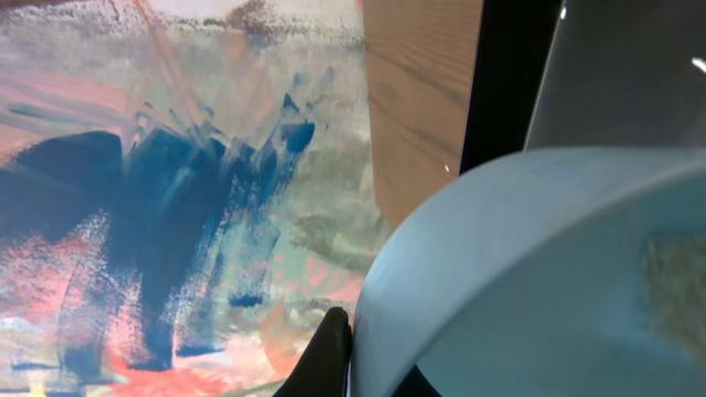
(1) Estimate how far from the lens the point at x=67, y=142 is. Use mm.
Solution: 463 mm.
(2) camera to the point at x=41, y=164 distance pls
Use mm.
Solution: 467 mm.
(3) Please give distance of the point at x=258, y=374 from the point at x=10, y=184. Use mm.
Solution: 589 mm.
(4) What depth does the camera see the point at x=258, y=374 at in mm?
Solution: 811 mm.
